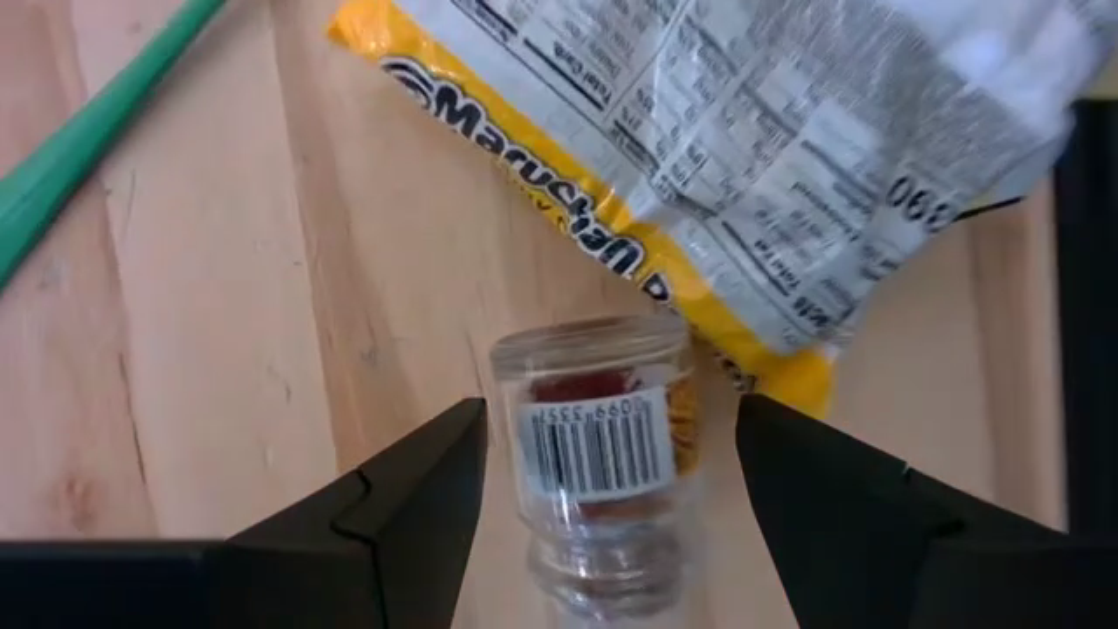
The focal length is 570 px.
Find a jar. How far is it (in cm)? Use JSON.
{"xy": [596, 404], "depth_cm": 10.0}
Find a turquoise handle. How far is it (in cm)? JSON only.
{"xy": [48, 175], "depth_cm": 12.9}
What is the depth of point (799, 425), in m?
0.089
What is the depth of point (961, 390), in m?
0.149
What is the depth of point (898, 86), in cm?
9.6
